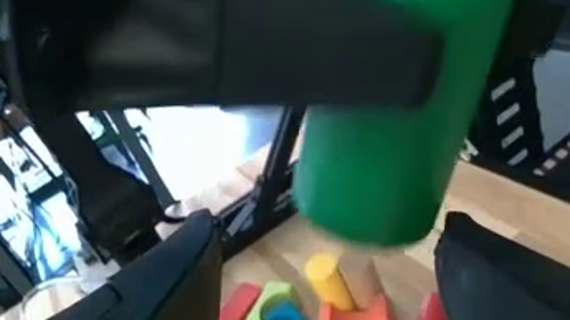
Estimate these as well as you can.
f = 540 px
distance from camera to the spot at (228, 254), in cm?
approx. 63.6 centimetres

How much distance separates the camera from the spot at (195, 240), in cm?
approx. 9.2 centimetres

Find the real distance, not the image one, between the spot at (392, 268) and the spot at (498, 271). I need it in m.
approx. 0.465 metres

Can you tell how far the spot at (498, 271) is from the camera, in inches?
approx. 3.2 inches

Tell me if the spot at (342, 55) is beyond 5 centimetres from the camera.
yes

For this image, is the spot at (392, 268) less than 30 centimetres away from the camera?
no

